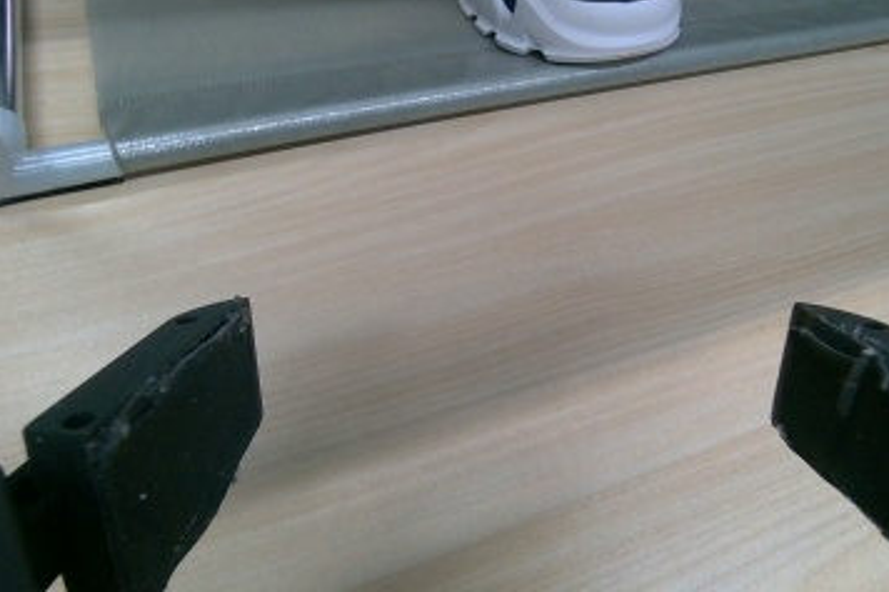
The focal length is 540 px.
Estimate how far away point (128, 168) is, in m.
0.161
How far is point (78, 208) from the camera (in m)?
0.157
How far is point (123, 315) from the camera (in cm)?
14.3
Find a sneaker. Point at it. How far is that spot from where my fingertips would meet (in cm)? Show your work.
Where the fingertips would meet: pixel (513, 328), depth: about 11.4 cm
Sneaker: pixel (583, 26), depth: about 19.2 cm
Forward = object depth - fingertip depth = 19.2 - 11.4 = 7.8 cm
Right of the fingertips: about 3.2 cm
Down from the fingertips: about -10.2 cm
Total distance = sqrt(forward^2 + right^2 + down^2) = sqrt(7.8^2 + 3.2^2 + (-10.2)^2) = 13.2 cm
